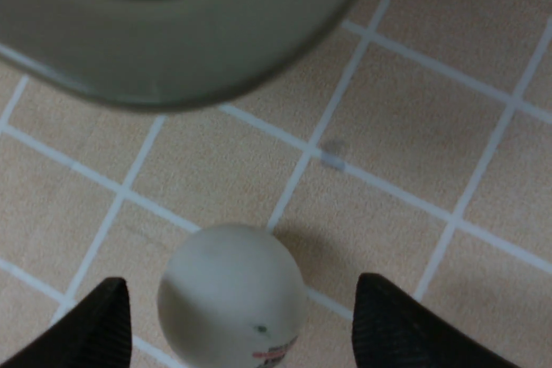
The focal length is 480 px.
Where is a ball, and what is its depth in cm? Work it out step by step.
Position in the image: (231, 293)
Edge pixels: (157, 296), (306, 296)
Size in pixels = 306 − 157 = 149 px
Actual size ≈ 3.8 cm
Depth = focal length × actual size / size in pixels = 480 × 3.8 / 149 = 12.2 cm
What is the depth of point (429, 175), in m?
0.148
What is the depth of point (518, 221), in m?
0.145
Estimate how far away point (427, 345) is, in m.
0.082
